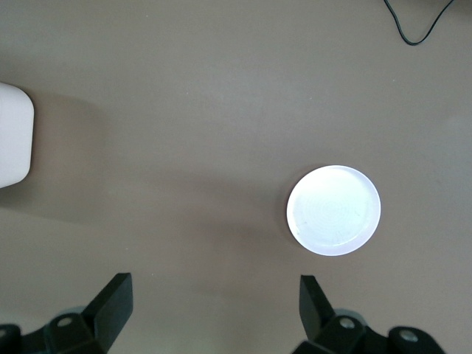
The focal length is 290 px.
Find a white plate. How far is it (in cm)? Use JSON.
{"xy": [333, 206], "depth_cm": 58.4}
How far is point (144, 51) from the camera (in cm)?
55.3
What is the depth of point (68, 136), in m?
0.583
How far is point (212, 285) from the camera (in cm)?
62.2
